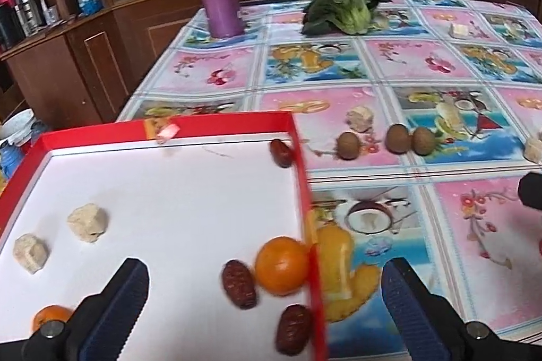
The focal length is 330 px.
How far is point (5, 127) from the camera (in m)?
1.45
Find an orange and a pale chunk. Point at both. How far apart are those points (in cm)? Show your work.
Orange: at (283, 257), depth ≈ 17.3 cm
Pale chunk: at (88, 222), depth ≈ 20.9 cm
Gap across the image ≈ 13.7 cm
Depth gap = 20.9 - 17.3 = 3.6 cm
Straight-line distance = sqrt(gap across the image^2 + depth gap^2) = sqrt(13.7^2 + 3.6^2) = 14.2 cm
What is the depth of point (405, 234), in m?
0.21
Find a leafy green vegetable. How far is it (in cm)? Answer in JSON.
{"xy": [342, 6], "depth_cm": 43.3}
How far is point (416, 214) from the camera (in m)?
0.22
